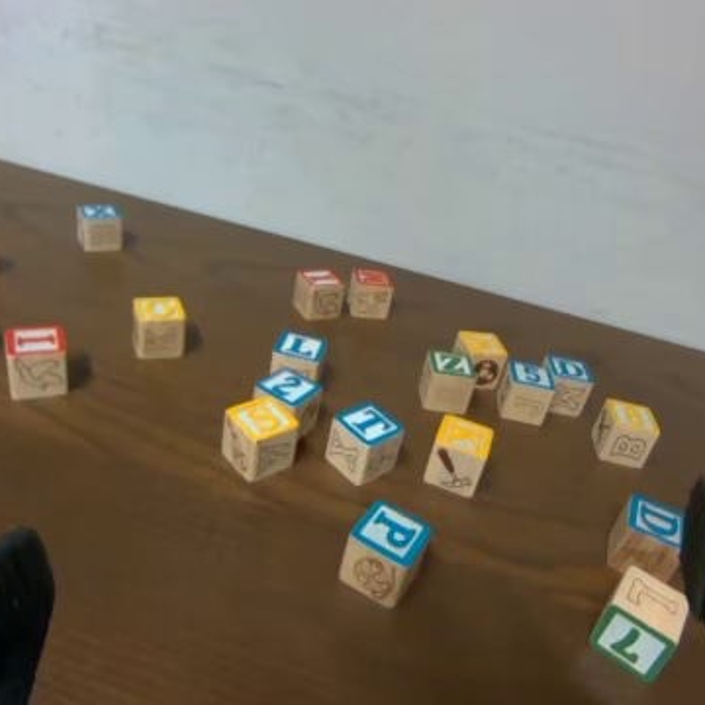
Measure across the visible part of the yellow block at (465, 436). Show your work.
Real size ≈ 2.8 cm
Edge pixels: (441, 429), (490, 445)
Size in the image = sqrt((490 - 441)^2 + (445 - 429)^2) = 52 px
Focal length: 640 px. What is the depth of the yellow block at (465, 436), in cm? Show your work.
Distance from the camera = focal length * real size / size in the image = 640 * 2.8 / 52 = 34.5 cm
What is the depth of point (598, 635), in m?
0.29
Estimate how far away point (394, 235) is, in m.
0.62
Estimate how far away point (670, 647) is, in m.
0.27
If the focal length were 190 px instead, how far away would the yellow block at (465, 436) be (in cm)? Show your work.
Distance from the camera = focal length * real size / size in the image = 190 * 2.8 / 52 = 10.2 cm
